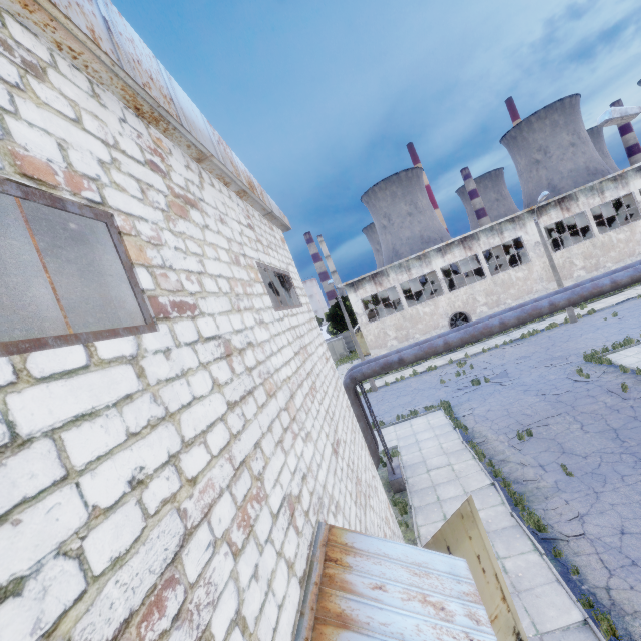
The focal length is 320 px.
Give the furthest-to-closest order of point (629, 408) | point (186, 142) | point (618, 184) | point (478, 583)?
point (618, 184), point (629, 408), point (478, 583), point (186, 142)

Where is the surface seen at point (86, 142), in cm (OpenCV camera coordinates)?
(-196, -149, 269)

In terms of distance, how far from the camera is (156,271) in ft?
9.70

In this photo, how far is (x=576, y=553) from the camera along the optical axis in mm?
8156

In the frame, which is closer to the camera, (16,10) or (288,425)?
(16,10)

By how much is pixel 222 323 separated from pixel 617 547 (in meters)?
11.0

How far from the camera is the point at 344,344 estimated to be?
52219mm

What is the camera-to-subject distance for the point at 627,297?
2638 centimetres

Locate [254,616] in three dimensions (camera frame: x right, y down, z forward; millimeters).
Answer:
(-509, 2298, 2488)

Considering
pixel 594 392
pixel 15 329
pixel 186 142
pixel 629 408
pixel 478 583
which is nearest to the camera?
pixel 186 142

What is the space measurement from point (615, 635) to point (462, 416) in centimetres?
1140

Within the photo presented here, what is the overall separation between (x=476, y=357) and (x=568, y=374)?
30.4ft

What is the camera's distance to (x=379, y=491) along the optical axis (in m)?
9.55

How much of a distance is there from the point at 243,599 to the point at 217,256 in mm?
3734

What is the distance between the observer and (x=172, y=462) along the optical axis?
89.7 inches

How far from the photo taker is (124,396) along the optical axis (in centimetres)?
210

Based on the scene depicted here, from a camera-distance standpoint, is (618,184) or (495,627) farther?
(618,184)

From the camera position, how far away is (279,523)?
11.1 ft

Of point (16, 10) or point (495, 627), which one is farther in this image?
point (495, 627)

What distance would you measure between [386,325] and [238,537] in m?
30.3

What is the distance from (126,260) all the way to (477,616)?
4926 millimetres

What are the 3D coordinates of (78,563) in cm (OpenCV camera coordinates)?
(-113, 113, 150)

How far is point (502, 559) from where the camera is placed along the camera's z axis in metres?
8.76
